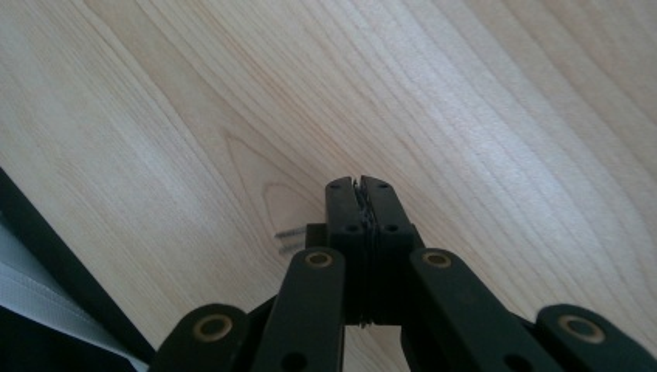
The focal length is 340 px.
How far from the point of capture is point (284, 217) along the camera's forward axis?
152mm

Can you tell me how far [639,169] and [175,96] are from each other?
0.197 metres

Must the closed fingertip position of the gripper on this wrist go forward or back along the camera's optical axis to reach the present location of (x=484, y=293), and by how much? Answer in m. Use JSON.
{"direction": "back", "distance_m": 0.052}

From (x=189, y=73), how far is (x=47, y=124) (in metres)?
0.077

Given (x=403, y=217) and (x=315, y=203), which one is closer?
(x=403, y=217)

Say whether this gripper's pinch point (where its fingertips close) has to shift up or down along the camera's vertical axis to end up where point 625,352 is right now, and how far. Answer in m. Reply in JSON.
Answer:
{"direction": "down", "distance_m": 0.018}

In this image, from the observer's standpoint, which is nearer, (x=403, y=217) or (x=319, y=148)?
(x=403, y=217)

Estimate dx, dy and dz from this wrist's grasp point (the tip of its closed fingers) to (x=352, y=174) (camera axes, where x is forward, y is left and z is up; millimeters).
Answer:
(34, -2, 11)

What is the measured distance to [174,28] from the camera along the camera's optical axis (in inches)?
5.88

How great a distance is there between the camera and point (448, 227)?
0.144 metres

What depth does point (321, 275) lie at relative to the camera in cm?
6.8

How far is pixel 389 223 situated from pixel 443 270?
2.0 centimetres

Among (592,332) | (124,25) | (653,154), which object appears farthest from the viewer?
(124,25)

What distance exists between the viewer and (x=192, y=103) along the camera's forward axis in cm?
15.2

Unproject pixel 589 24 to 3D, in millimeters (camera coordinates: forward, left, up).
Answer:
(130, -102, 63)

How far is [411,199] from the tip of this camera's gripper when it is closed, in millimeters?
42

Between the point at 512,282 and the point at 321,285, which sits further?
the point at 512,282

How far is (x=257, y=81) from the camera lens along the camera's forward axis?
147mm

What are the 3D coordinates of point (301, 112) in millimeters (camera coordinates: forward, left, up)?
(146, 11, 32)

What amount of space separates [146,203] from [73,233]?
0.141 feet

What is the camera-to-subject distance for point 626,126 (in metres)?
0.132

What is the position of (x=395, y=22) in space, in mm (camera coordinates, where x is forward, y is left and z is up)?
(138, -28, 67)

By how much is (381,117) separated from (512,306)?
3.89 inches

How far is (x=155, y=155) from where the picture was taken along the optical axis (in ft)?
0.513

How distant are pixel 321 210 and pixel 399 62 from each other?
0.070m

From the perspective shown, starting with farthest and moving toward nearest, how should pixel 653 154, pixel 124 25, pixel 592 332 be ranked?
pixel 124 25
pixel 653 154
pixel 592 332

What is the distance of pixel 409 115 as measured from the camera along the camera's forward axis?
141 mm
